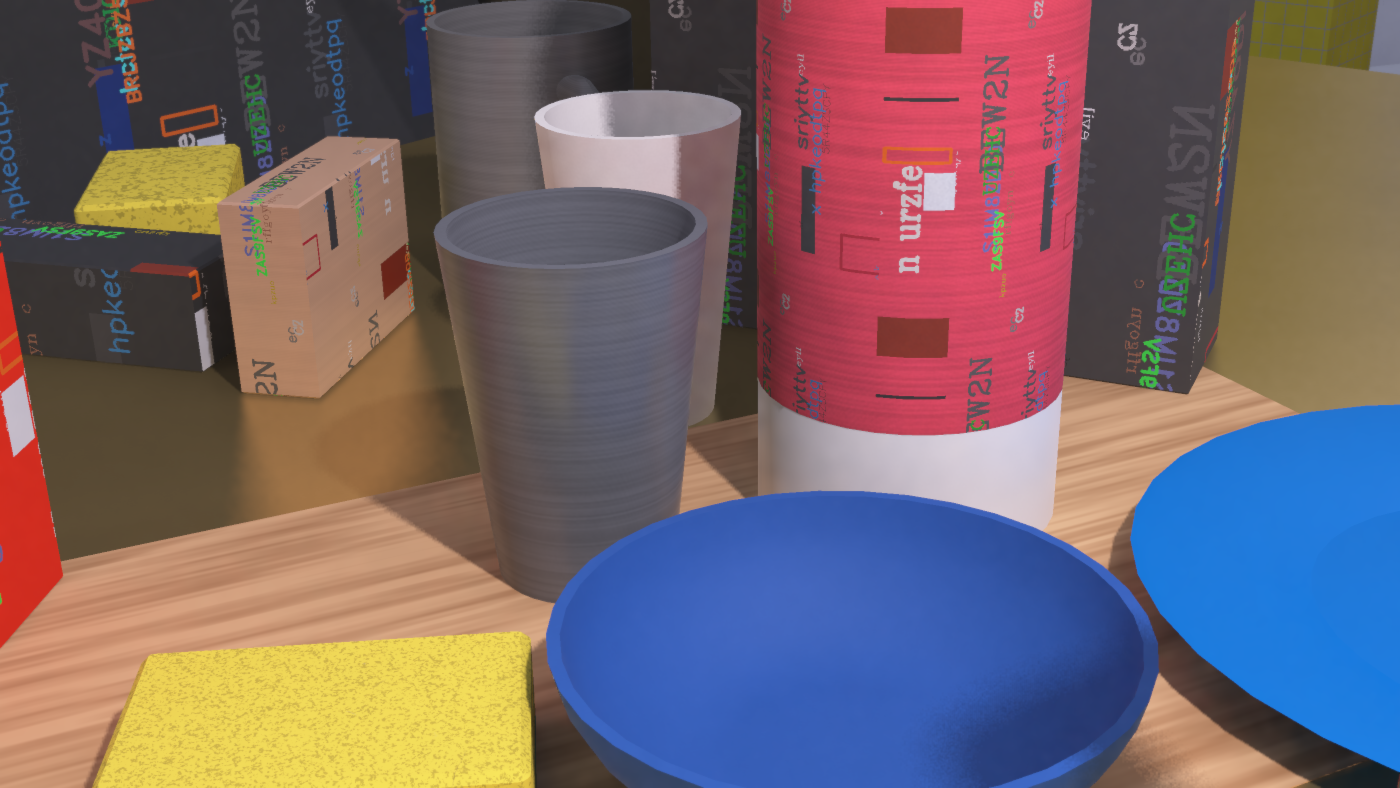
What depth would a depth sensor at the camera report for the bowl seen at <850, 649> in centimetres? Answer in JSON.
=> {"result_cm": 41.2}
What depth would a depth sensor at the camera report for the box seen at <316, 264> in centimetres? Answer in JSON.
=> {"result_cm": 56.8}
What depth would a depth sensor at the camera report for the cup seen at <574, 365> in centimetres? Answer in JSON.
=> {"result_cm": 41.1}
